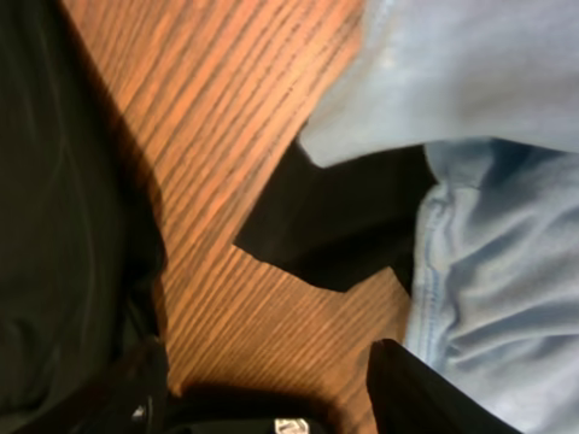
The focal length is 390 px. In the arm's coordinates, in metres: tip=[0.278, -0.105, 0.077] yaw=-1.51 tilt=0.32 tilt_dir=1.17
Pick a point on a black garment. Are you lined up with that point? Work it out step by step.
Black garment: pixel (338, 229)
Spot straight below the gripper: (318, 250)
Error right in the image ≈ 0.008 m
Error up in the image ≈ 0.010 m
Image right, in the arm's axes = (cos(yaw), sin(yaw)) = (cos(-1.51), sin(-1.51)) = (0.061, -0.998)
Image up, in the arm's axes = (-sin(yaw), cos(yaw)) = (0.998, 0.061)
Move = error right × image right + error up × image up = 0.008 × (0.061, -0.998) + 0.010 × (0.998, 0.061) = (0.010, -0.007) m
Target = tip + move = (0.278, -0.105) + (0.010, -0.007) = (0.288, -0.112) m
Length of the move = √(0.010² + (-0.007)²) = 0.012 m
Lined up (within 0.02 m)? 0.012 < 0.02, so yes
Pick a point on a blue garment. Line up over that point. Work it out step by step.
Blue garment: pixel (536, 241)
Spot straight below the gripper: (318, 250)
Error right in the image ≈ 0.072 m
Error up in the image ≈ 0.018 m
Image right, in the arm's axes = (cos(yaw), sin(yaw)) = (cos(-1.51), sin(-1.51)) = (0.061, -0.998)
Image up, in the arm's axes = (-sin(yaw), cos(yaw)) = (0.998, 0.061)
Move = error right × image right + error up × image up = 0.072 × (0.061, -0.998) + 0.018 × (0.998, 0.061) = (0.022, -0.071) m
Target = tip + move = (0.278, -0.105) + (0.022, -0.071) = (0.300, -0.176) m
Length of the move = √(0.022² + (-0.071)²) = 0.074 m
Lined up before the move (within 0.02 m)? 0.074 ≥ 0.02, so no
